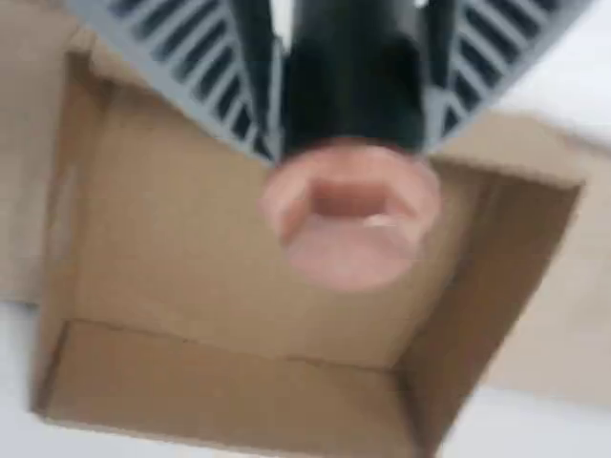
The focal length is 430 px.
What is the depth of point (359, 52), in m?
0.113
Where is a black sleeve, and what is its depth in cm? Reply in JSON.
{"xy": [354, 86], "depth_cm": 10.9}
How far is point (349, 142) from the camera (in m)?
0.101
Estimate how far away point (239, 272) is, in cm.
30.0
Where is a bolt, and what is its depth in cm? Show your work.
Location: (348, 215)
Opposite edges: (285, 250), (432, 171)
Size in pixels = √((432 - 285)² + (250 - 171)²) = 167 px
Actual size ≈ 4.1 cm
Depth = focal length · actual size / size in pixels = 430 · 4.1 / 167 = 10.6 cm
